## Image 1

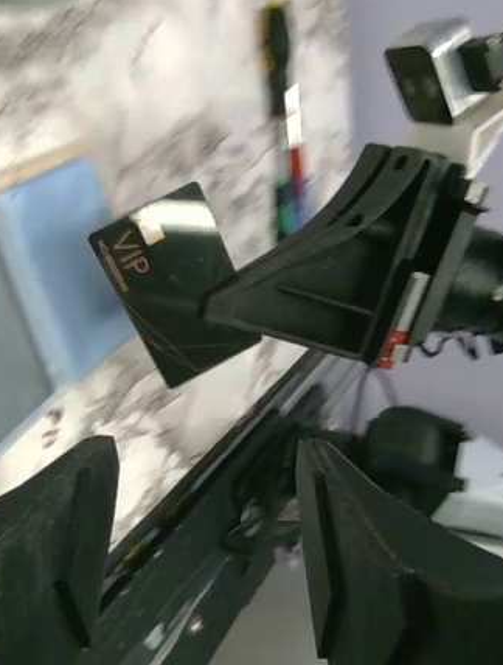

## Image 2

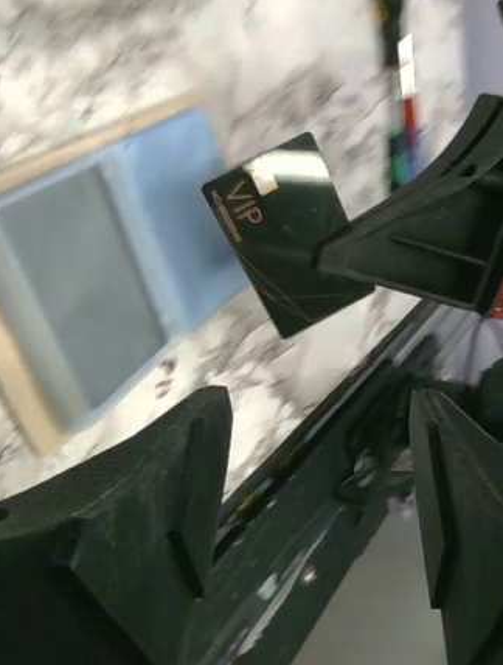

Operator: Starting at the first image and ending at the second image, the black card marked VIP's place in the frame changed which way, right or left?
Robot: right
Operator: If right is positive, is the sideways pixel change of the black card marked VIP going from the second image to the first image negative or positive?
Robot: negative
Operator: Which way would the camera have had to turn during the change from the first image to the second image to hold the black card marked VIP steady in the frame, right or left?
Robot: right
